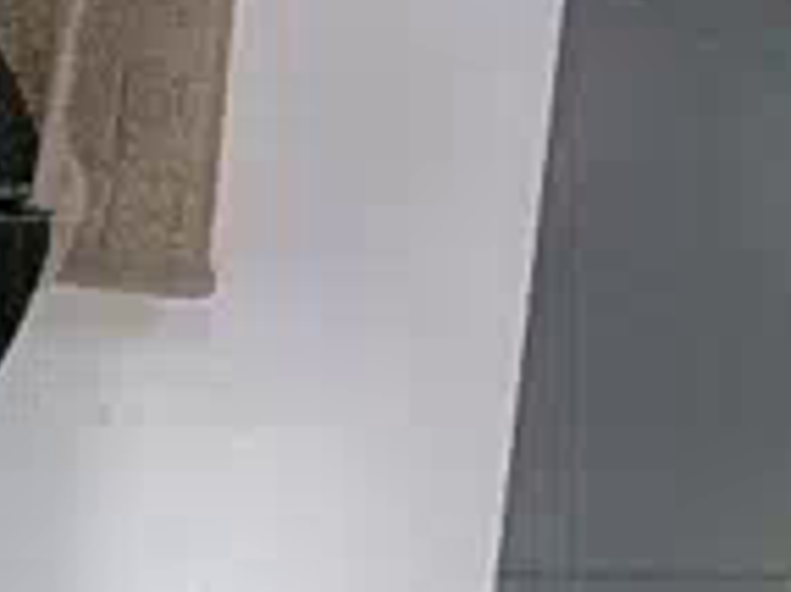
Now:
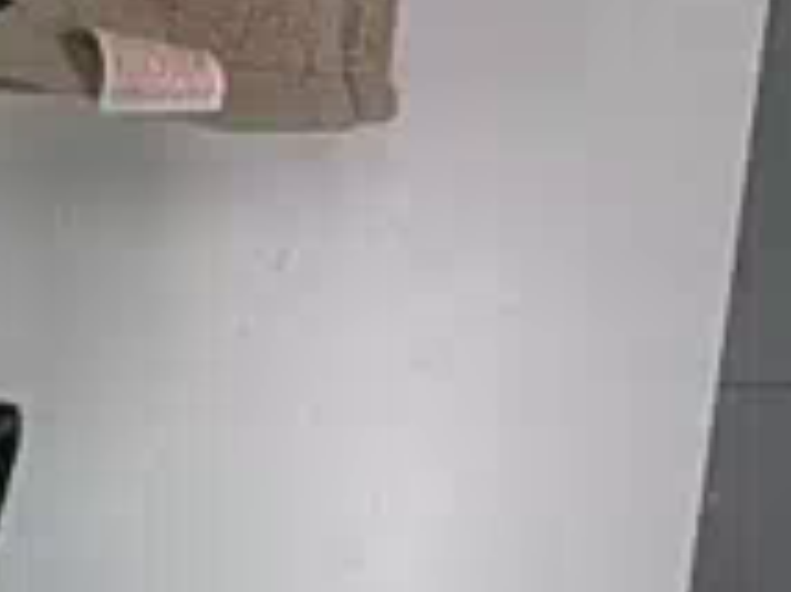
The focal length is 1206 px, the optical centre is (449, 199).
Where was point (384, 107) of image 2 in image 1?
[205, 286]
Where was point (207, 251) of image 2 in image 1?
[42, 412]
